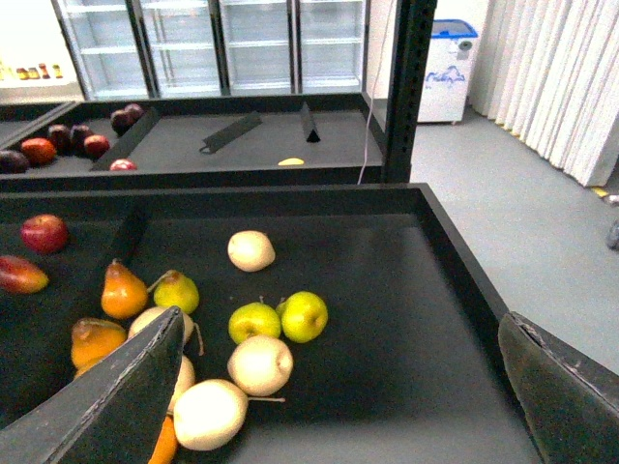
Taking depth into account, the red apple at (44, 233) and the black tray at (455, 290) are 0.79m apart.
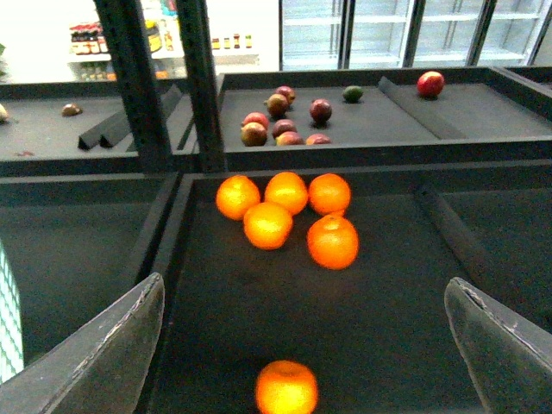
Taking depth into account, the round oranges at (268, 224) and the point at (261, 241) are 0.03m apart.
